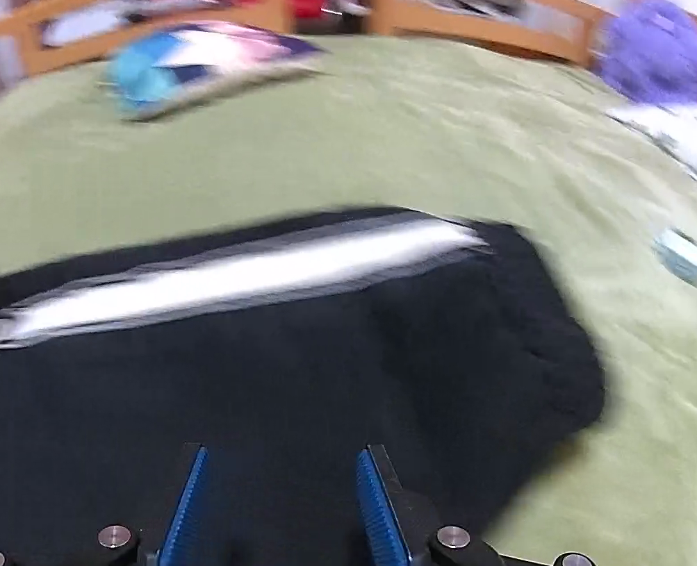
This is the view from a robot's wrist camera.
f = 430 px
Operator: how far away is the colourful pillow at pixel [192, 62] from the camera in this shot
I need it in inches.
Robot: 22.5 in
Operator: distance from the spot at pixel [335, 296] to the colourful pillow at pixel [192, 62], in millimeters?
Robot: 524 mm
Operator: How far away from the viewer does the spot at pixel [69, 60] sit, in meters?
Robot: 0.842 m
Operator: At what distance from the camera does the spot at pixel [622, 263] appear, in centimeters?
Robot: 36.4 cm
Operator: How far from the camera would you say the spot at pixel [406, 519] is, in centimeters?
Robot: 8.2 cm
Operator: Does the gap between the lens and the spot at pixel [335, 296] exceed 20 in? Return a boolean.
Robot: False
